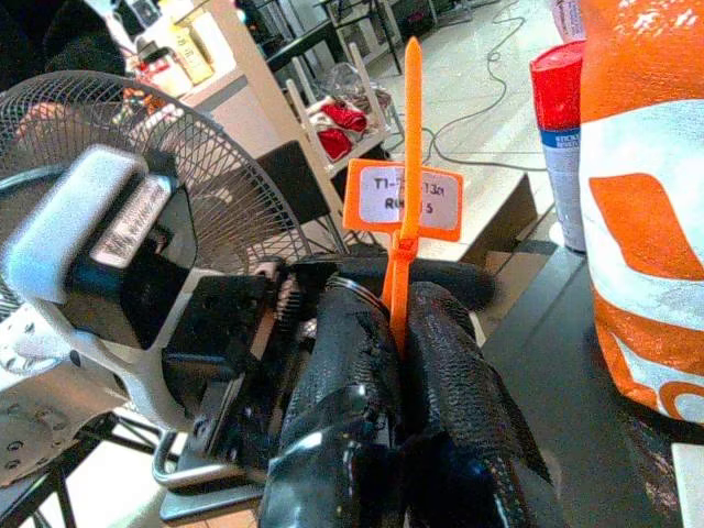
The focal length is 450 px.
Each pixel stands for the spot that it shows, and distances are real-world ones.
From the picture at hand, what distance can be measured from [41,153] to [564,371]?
46.3 centimetres

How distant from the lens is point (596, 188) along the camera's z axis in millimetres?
236

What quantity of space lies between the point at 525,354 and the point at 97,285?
36.6 cm

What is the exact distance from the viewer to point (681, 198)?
19.2 centimetres

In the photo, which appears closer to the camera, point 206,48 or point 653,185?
point 653,185

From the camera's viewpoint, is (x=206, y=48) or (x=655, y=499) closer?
(x=655, y=499)

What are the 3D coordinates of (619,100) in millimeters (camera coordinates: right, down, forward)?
(120, -71, 198)

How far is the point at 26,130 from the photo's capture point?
35.4cm

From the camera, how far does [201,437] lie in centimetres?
13.4

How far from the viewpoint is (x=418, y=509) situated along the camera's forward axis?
2.39 inches

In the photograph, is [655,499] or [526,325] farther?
[526,325]

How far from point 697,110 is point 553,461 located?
0.248 meters

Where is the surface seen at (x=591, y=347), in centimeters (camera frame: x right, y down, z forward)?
(19.8, 7.2, 36.3)

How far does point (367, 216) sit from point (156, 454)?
75.0cm

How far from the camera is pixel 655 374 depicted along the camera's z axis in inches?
10.74

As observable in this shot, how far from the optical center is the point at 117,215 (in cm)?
11.4

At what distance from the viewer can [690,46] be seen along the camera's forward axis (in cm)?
16.1

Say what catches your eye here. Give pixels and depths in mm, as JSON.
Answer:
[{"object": "orange plastic tag strip", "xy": [409, 164], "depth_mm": 102}]
